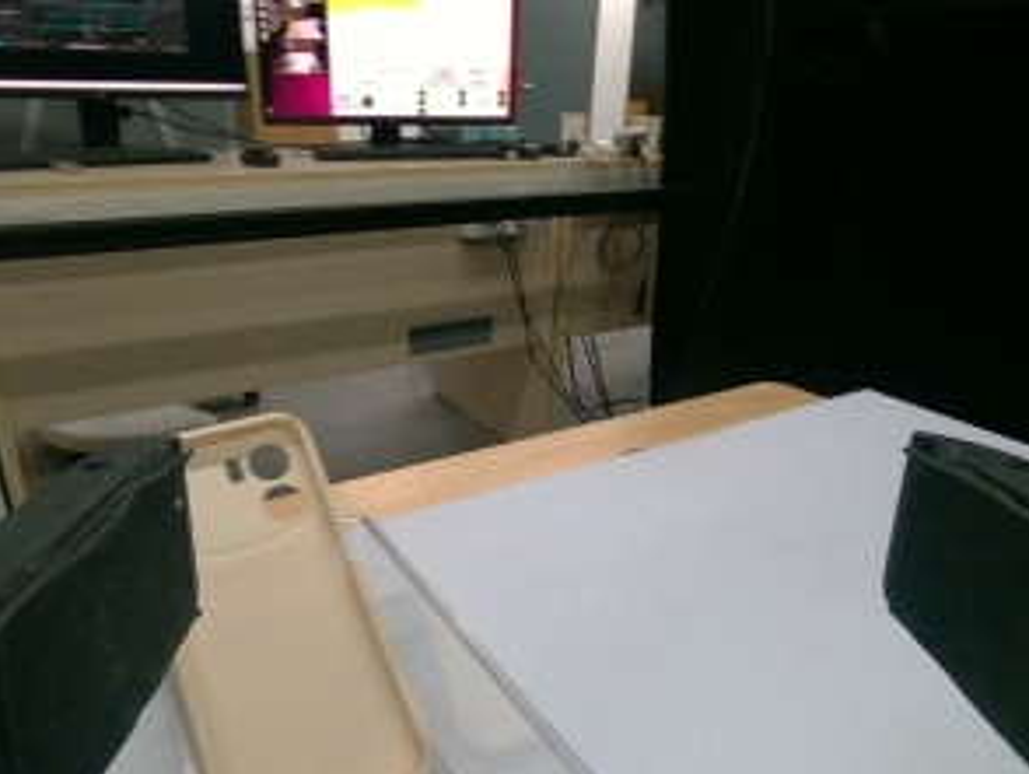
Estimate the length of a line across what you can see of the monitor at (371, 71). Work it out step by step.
True span ≈ 61.7 cm
Edges: (260, 71), (516, 71)
Span in the image = 516 - 260 = 256 px
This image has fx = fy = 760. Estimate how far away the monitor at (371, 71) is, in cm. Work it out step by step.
Distance = focal length × true span / span in the image = 760 × 61.7 / 256 = 183.2 cm
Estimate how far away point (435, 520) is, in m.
0.48
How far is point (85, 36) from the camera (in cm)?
149.8
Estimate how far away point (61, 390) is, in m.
1.35
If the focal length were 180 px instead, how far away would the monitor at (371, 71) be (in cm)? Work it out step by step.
Distance = focal length × true span / span in the image = 180 × 61.7 / 256 = 43.4 cm
